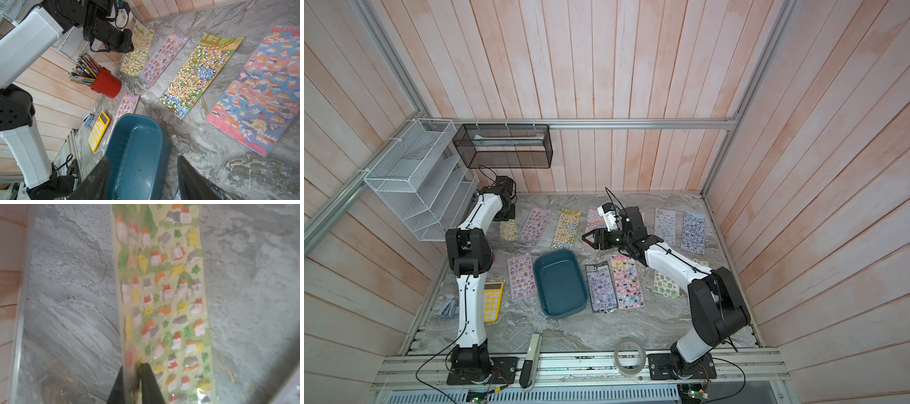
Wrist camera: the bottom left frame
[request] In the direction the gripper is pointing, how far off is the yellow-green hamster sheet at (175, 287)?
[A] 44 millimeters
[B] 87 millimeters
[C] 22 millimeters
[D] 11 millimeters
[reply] A
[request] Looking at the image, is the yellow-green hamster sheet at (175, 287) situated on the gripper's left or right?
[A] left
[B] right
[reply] B
